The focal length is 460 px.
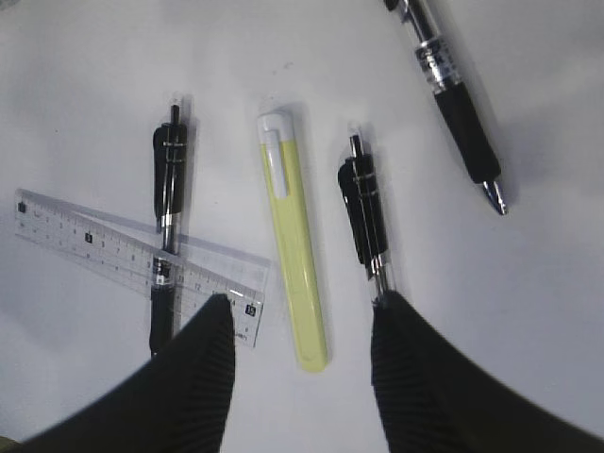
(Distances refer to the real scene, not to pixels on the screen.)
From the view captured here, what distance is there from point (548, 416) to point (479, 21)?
5.85 inches

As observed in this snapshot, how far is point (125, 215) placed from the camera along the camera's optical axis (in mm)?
248

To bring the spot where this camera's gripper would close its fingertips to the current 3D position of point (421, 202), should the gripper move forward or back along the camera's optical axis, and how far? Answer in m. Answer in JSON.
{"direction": "forward", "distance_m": 0.077}

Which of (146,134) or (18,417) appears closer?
(146,134)

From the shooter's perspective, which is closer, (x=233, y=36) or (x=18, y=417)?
(x=233, y=36)

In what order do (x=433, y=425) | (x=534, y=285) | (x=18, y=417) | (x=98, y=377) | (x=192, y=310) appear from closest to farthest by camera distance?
(x=433, y=425) < (x=534, y=285) < (x=192, y=310) < (x=98, y=377) < (x=18, y=417)

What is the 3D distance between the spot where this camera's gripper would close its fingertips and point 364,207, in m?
0.085

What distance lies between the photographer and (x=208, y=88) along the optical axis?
0.213m

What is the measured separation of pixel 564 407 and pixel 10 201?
304 mm

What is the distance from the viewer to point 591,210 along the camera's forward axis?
179 mm

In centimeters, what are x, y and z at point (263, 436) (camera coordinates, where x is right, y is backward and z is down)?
(-2.2, -26.1, 12.7)

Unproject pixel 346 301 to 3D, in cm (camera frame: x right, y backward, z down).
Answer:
(2.0, -22.1, 4.4)

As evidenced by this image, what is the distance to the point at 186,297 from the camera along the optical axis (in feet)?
0.817

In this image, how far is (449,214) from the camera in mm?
196

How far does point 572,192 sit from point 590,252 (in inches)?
0.99

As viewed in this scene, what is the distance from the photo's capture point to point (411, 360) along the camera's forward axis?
8.6 centimetres

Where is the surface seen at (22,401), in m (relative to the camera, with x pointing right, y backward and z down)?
(-0.192, -0.318, 0.132)

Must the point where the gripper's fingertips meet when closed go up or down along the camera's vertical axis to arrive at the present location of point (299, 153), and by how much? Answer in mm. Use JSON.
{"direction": "up", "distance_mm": 50}

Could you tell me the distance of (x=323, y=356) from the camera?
22.8 cm

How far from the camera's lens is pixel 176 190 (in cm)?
22.4

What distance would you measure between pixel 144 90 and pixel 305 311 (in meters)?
0.131

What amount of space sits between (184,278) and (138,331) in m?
0.050

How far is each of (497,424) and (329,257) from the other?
15.4cm

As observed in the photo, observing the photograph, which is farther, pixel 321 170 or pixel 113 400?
pixel 321 170

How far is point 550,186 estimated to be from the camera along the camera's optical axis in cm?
18.1

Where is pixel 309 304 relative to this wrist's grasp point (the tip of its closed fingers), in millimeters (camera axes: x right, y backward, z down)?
(4, -98, 20)

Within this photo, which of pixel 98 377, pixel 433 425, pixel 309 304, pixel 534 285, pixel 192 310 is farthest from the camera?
pixel 98 377
